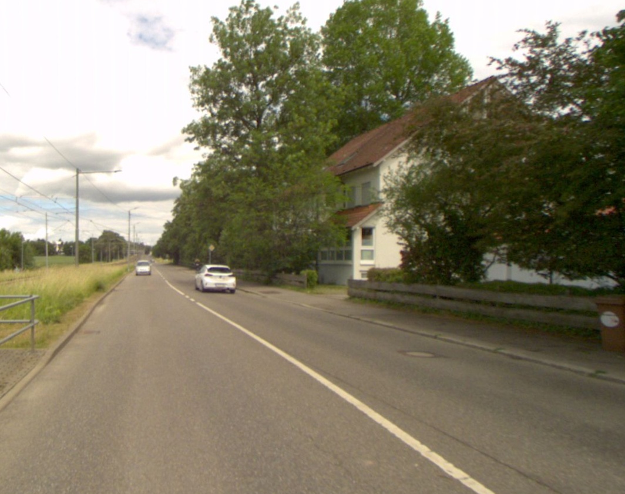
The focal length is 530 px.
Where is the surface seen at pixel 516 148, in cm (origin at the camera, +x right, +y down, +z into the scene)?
(337, -173, 1114)

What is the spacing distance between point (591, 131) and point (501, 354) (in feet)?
13.6

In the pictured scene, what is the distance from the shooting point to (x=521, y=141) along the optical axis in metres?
11.2

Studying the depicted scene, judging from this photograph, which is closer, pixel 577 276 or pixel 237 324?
pixel 577 276

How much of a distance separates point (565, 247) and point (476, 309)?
11.0 ft

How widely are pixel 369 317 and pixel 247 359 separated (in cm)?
812

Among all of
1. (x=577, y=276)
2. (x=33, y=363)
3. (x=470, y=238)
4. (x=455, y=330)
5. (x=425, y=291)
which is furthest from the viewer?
(x=425, y=291)

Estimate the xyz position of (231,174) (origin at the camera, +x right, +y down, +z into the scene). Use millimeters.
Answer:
(-5173, -4460, 32857)

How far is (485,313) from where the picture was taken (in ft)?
48.3

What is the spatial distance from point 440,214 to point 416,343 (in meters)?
4.06

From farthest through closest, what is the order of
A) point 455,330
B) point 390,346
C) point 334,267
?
point 334,267, point 455,330, point 390,346

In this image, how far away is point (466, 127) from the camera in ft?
42.3

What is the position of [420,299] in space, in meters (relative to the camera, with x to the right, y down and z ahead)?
(2.87, 1.59, 17.33)

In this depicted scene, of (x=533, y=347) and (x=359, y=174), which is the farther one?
(x=359, y=174)

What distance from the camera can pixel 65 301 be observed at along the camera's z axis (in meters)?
13.8

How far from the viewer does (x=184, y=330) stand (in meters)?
12.7

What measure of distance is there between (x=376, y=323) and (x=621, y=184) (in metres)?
6.40

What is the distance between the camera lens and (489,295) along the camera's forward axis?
14752 mm

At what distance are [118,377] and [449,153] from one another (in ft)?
29.8

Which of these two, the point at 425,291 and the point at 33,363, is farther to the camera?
the point at 425,291

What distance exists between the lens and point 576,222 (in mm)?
11237

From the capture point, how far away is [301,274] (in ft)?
109

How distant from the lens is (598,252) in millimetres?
11443
